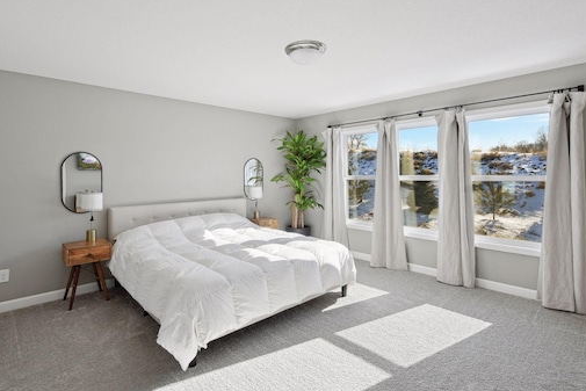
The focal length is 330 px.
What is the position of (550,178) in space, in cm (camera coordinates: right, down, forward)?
(257, -18, 344)

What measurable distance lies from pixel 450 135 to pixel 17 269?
503 cm

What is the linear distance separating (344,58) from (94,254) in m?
3.17

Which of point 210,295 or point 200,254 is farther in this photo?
point 200,254

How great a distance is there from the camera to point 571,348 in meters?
2.74

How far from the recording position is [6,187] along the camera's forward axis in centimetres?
319

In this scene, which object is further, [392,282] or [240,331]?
[392,282]

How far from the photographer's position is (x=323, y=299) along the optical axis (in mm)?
3650

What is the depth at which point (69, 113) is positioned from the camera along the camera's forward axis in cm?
353

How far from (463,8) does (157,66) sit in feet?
8.64

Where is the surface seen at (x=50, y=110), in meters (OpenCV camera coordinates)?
(-2.62, -0.92, 3.41)

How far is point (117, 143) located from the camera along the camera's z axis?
3907mm

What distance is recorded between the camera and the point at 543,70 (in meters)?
3.47

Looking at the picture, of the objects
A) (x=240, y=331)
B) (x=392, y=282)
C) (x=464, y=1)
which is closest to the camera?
(x=464, y=1)

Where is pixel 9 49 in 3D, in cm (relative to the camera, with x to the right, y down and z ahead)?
(-239, -124, 261)

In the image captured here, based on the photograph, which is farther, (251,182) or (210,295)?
(251,182)

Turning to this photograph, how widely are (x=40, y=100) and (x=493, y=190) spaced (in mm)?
5209

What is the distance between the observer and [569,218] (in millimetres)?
3386

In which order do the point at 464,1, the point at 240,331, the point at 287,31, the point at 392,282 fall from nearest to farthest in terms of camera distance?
the point at 464,1 < the point at 287,31 < the point at 240,331 < the point at 392,282

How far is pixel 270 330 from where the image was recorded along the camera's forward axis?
9.68 feet

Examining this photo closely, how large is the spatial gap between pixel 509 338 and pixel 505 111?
2.41 m

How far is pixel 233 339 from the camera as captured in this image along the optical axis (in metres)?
2.78

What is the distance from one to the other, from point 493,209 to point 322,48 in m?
2.92
